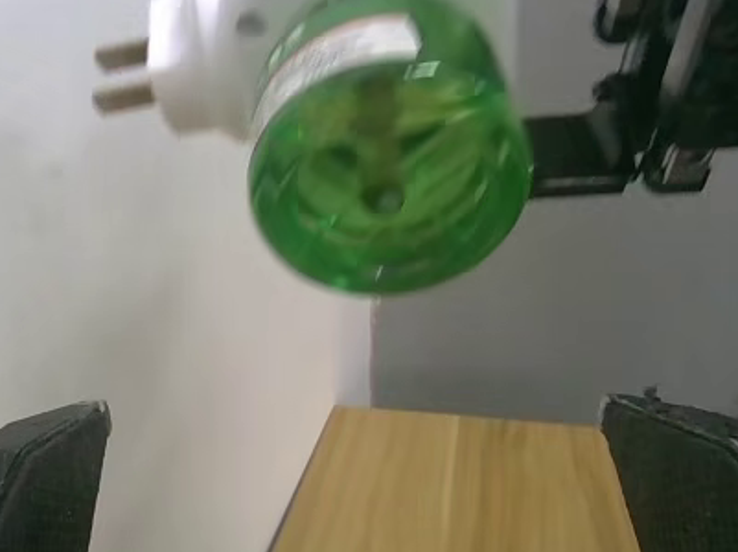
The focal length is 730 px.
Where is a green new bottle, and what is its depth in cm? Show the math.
Pixel: (391, 168)
Edge pixels: (324, 3), (432, 284)
Size in the image = √((432 - 324)² + (284 - 3)²) = 301 px
Actual size ≈ 5.0 cm
Depth = focal length × actual size / size in the image = 730 × 5.0 / 301 = 12.1 cm
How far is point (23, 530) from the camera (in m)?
0.072
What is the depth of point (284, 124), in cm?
10.9
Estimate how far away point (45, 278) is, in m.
0.212
